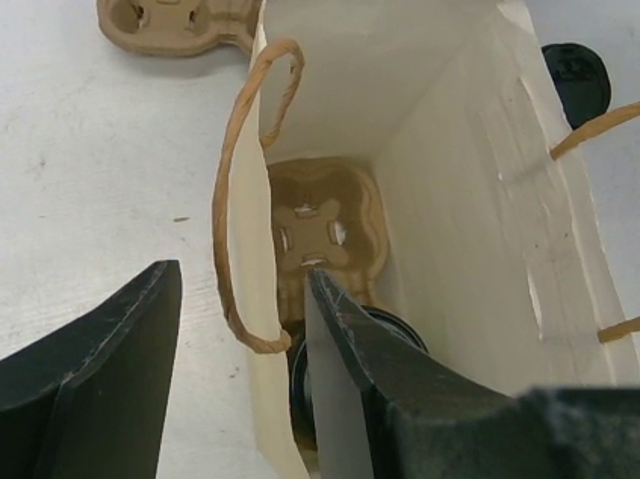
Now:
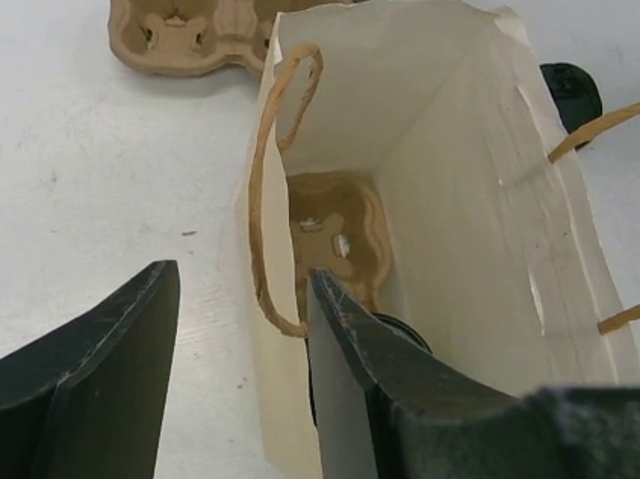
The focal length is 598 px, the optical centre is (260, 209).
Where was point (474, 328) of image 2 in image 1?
[470, 325]
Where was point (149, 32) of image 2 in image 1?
[140, 9]
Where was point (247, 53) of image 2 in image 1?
[241, 33]
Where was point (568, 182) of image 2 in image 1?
[570, 180]
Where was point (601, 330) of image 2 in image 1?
[601, 338]
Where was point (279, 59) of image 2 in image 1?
[264, 48]
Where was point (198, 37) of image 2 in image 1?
[192, 14]
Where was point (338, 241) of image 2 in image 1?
[334, 227]
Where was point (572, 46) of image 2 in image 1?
[581, 23]
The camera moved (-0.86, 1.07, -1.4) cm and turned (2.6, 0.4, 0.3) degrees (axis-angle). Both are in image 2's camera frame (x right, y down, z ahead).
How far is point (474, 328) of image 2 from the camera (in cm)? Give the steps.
In image 1: (470, 325)
Lens distortion: small
Without the rotation = (470, 325) rotated by (-2.6, -0.4, -0.3) degrees = (468, 352)
Shift in y = 352 − 328 = 24 px
Pixels from centre = 352 − 209 = 143 px
Depth = (focal length × move down − pixels from centre × move ahead) / shift = (598 × 1.07 − 143 × (-1.4)) / 24 = (639.86 − (-200.2)) / 24 = 840.06 / 24 = 35.0 cm
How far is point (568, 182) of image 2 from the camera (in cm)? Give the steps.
In image 1: (570, 180)
Lens distortion: small
Without the rotation = (570, 180) rotated by (-2.6, -0.4, -0.3) degrees = (564, 206)
Shift in y = 206 − 182 = 24 px
Pixels from centre = 206 − 209 = -3 px
Depth = (focal length × move down − pixels from centre × move ahead) / shift = (598 × 1.07 − (-3) × (-1.4)) / 24 = (639.86 − 4.2) / 24 = 635.66 / 24 = 26.5 cm
